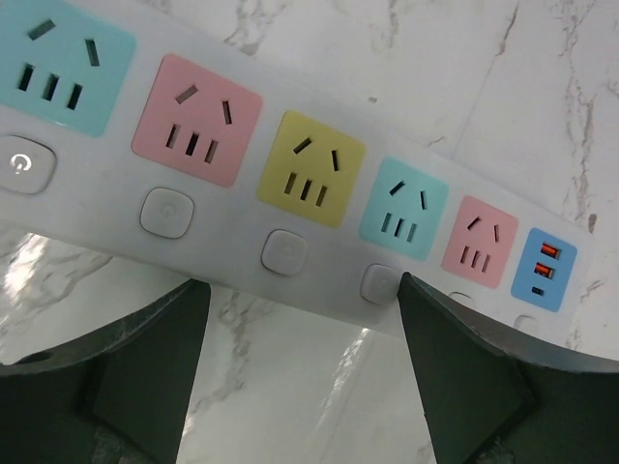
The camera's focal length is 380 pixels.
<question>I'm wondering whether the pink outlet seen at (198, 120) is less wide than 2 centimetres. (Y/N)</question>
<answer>N</answer>
